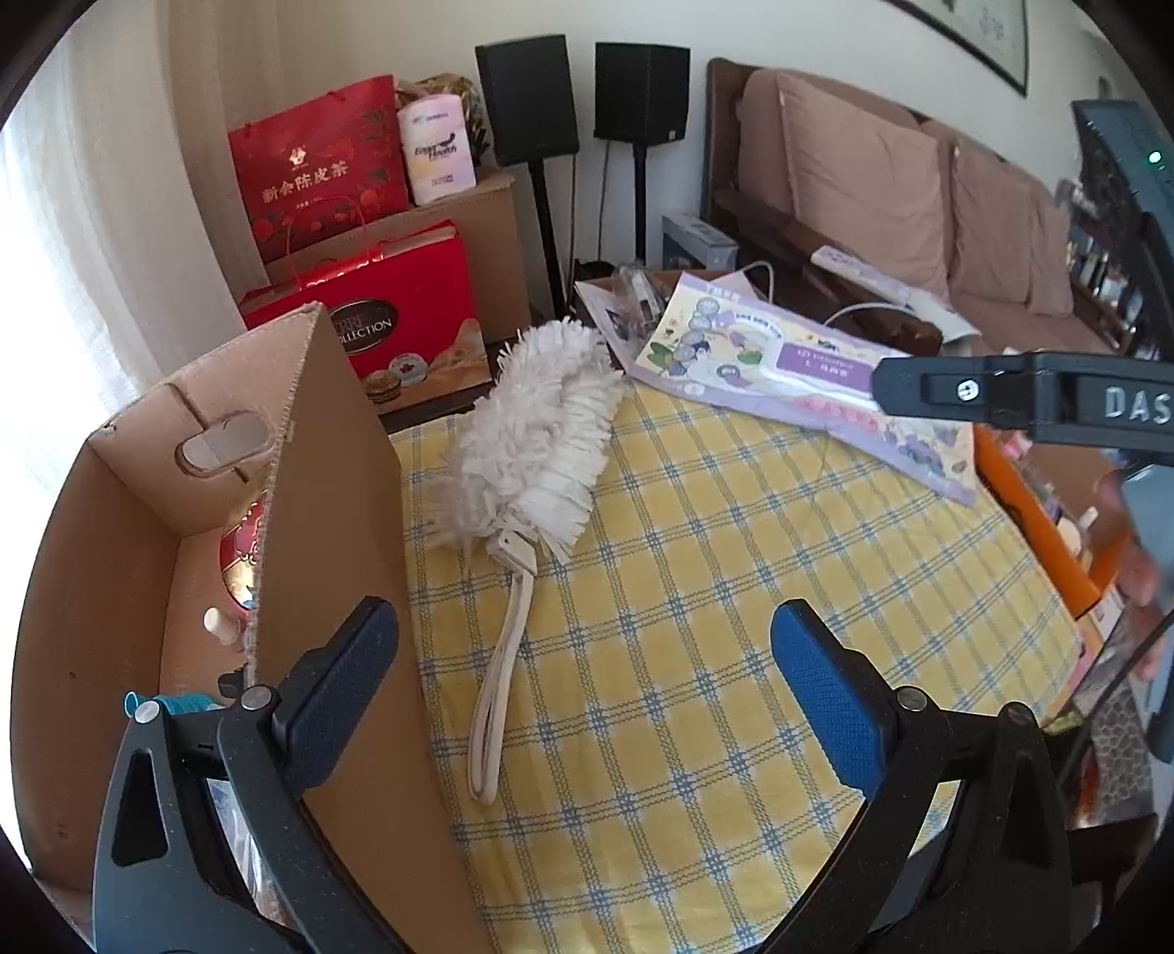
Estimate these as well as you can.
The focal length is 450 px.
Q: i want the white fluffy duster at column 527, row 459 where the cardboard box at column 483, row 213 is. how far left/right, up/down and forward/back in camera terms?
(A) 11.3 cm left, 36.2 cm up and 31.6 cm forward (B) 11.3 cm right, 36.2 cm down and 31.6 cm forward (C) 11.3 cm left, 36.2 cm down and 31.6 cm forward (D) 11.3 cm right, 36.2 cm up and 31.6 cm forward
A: A
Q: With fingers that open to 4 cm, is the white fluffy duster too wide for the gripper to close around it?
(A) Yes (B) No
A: A
